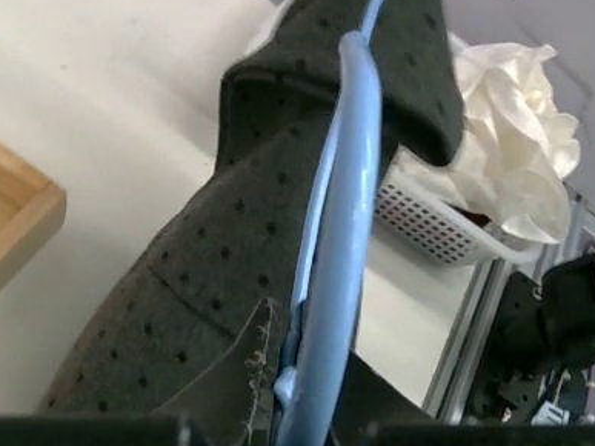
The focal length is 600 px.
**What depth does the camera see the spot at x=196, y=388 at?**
approximately 3.5 in

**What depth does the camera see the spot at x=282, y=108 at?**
approximately 10.5 in

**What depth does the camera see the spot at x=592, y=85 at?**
approximately 29.1 in

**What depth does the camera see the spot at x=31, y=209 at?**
approximately 17.7 in

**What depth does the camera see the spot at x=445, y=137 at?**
approximately 9.2 in

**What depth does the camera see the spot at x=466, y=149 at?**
approximately 24.2 in

